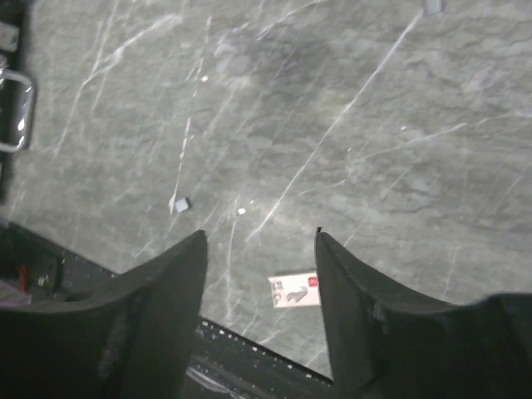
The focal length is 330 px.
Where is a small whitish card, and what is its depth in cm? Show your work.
Pixel: (293, 290)
Endpoints: (292, 274), (296, 306)
Size in pixels = sqrt((296 - 292)^2 + (306 - 274)^2) = 32 px
Real size ≈ 3.0 cm
Distance = focal length * real size / size in pixels = 330 * 3.0 / 32 = 30.9 cm
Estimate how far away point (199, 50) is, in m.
0.34
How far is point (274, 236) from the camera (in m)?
0.33
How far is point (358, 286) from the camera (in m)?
0.08
